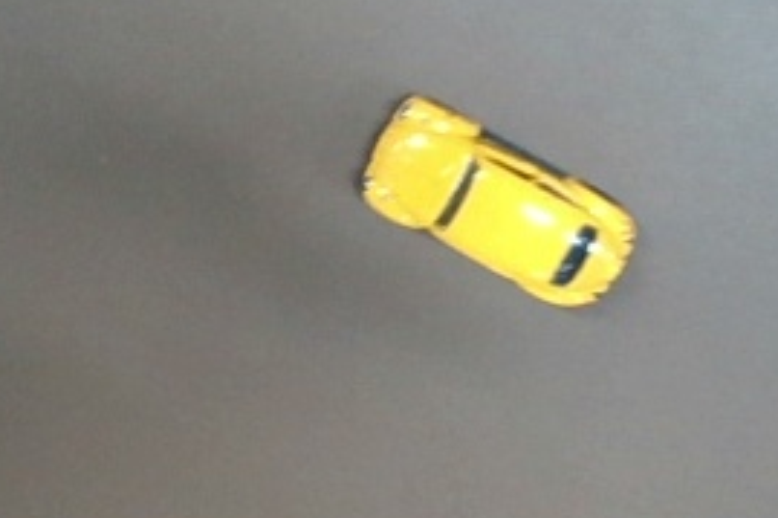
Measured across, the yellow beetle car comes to 4.4 centimeters.
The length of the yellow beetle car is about 10.3 centimeters.
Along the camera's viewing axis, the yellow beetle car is 40.6 centimeters out.
